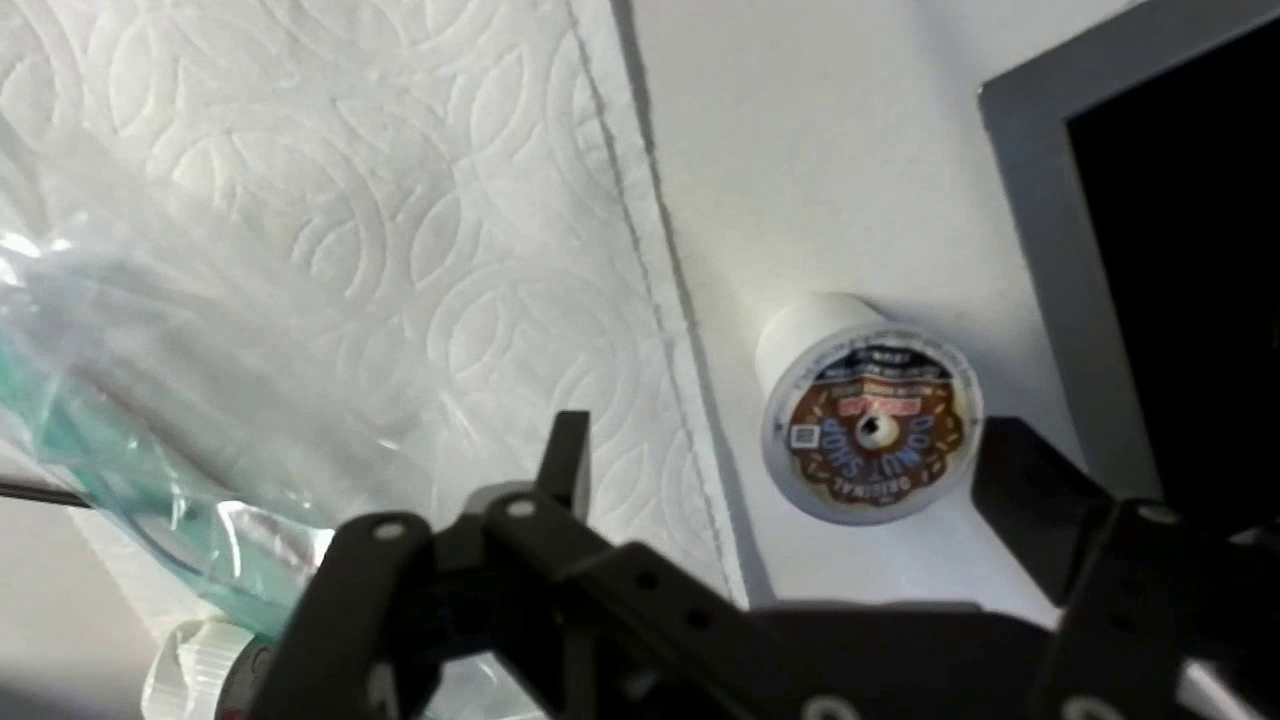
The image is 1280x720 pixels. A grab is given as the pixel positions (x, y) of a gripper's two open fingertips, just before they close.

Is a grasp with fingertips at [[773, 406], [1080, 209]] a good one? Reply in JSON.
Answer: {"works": false, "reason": "finger_hits_object"}

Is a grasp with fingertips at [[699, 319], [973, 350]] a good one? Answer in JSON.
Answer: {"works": true}

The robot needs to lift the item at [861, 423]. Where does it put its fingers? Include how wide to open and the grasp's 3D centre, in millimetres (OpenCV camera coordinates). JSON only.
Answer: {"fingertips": [[715, 444], [957, 292]], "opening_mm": 72, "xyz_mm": [48, 2, 188]}

